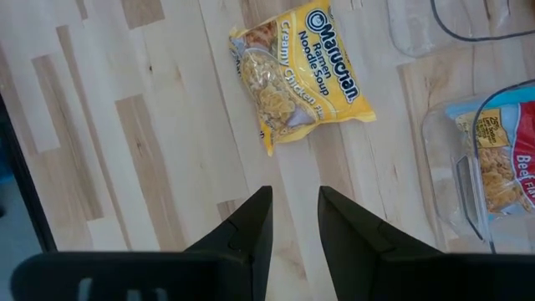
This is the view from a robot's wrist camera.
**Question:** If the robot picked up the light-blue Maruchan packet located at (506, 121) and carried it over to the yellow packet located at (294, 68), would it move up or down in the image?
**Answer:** up

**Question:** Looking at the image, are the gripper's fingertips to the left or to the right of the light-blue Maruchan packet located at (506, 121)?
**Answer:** left

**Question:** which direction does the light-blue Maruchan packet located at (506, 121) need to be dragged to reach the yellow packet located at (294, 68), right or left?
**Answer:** left

